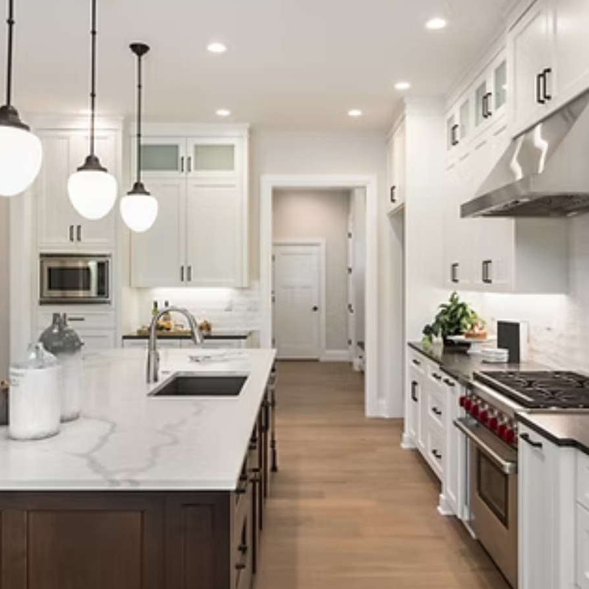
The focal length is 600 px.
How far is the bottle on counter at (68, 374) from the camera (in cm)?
214.1
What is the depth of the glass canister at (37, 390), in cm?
183.3
